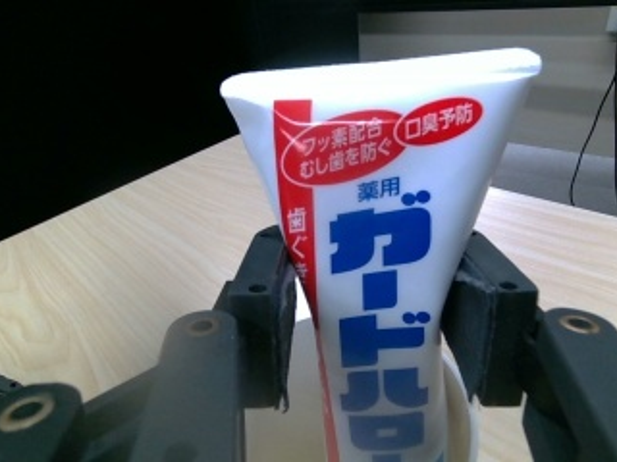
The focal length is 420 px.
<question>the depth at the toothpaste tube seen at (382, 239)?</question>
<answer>2.9in</answer>
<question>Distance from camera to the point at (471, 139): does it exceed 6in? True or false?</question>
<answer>False</answer>
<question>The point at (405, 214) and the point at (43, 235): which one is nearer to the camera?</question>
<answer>The point at (405, 214)</answer>
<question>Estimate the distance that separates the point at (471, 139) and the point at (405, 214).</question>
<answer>0.6in</answer>
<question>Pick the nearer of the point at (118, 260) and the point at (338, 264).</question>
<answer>The point at (338, 264)</answer>
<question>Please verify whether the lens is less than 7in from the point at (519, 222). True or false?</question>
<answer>False</answer>
